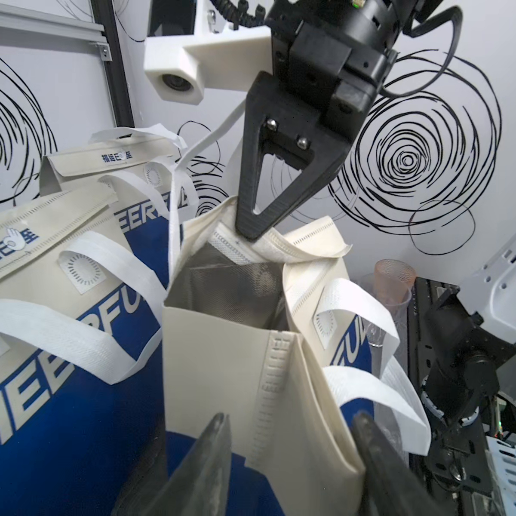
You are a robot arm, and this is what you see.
Query: If I want the jaws centered on the bag at (10,432) vertically in the wrist view, how far up or down do I go?
Result: Down: 84 mm.
Query: I need the approach-axis distance from the fingertips to the bag at (10,432).
Result: 54 mm.
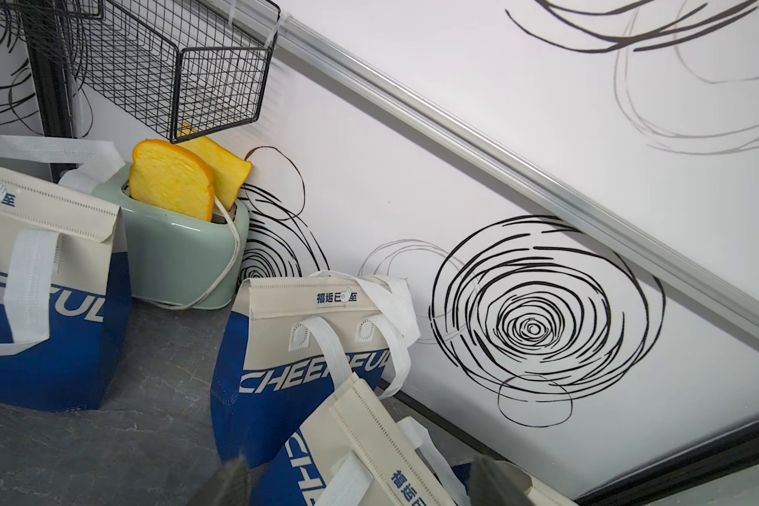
Query: I need the approach-axis distance from the fingertips to the takeout bag at (16,296).
Result: 169 mm.
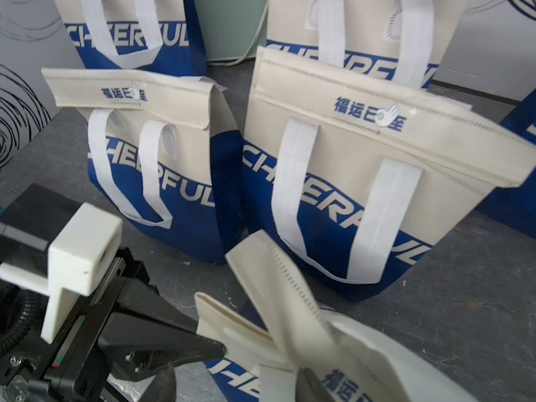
Query: I need the approach-axis distance from the fingertips to the white strap handle at (136,59).
Result: 371 mm.
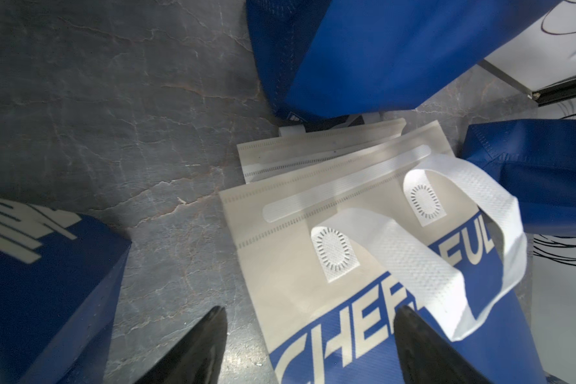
Query: I need the approach-axis distance from the fingertips to the bag at (554,161).
Result: 188 mm.
